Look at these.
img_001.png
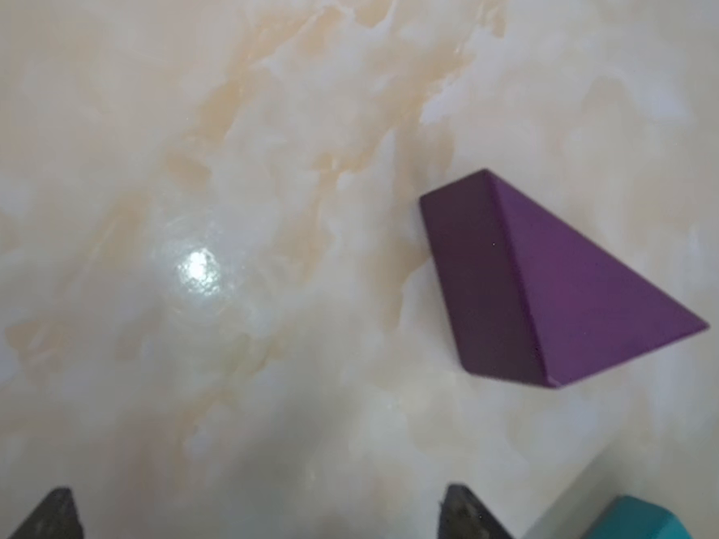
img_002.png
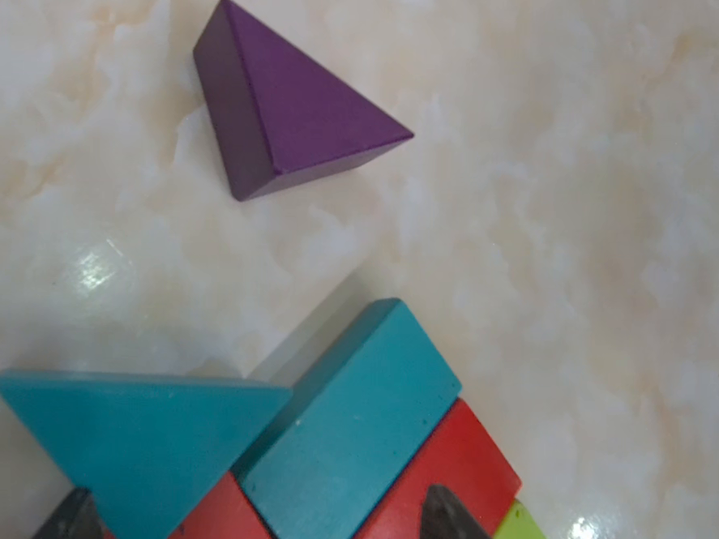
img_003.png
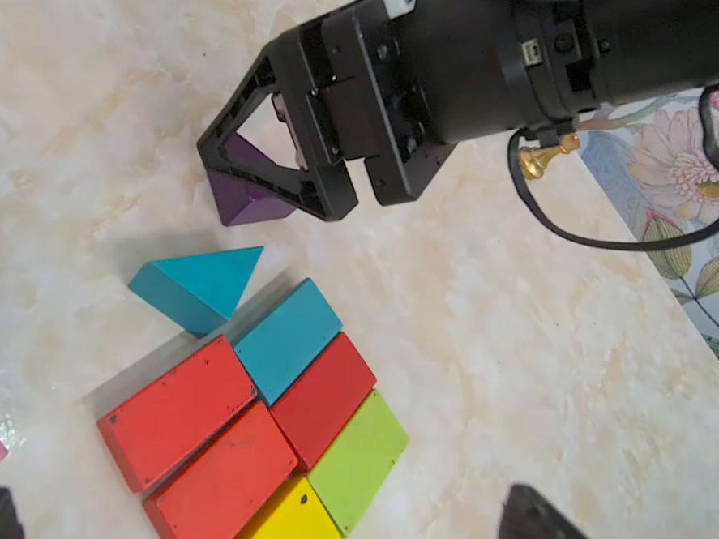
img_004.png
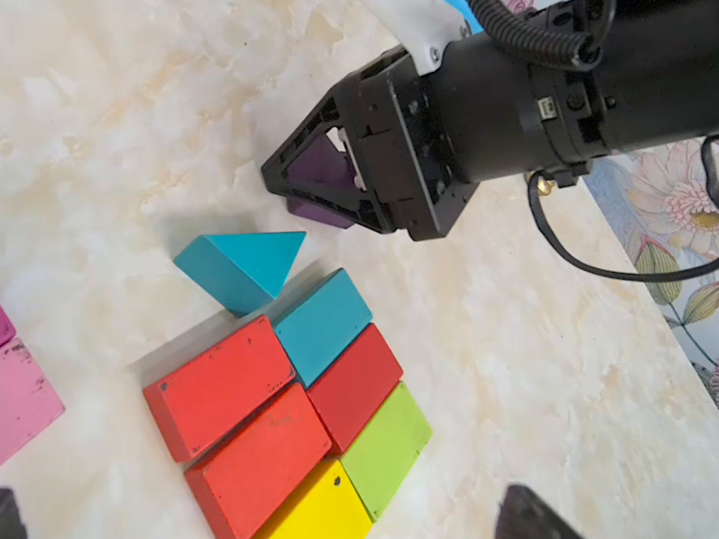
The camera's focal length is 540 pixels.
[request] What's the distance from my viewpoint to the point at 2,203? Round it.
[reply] It's about 19 centimeters away.
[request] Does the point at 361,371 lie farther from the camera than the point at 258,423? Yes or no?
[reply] Yes
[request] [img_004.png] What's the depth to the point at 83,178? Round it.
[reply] Estimated at 21 centimeters.
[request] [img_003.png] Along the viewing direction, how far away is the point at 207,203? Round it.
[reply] The depth is 27 centimeters.
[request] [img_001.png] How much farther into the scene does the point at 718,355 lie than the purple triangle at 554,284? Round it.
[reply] It's 5 centimeters deeper.
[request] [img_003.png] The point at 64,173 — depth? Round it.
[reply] 22 centimeters.
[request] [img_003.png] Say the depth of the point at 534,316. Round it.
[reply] That's 43 centimeters.
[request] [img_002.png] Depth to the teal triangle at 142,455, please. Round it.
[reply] Maybe 10 centimeters.
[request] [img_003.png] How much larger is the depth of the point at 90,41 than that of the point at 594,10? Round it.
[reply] Around 9 centimeters deeper.
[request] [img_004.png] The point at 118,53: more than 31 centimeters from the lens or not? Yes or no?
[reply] No
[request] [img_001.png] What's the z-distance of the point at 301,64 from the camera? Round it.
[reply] About 13 centimeters from the camera.
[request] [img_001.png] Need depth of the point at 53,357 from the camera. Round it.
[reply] Close to 10 centimeters.
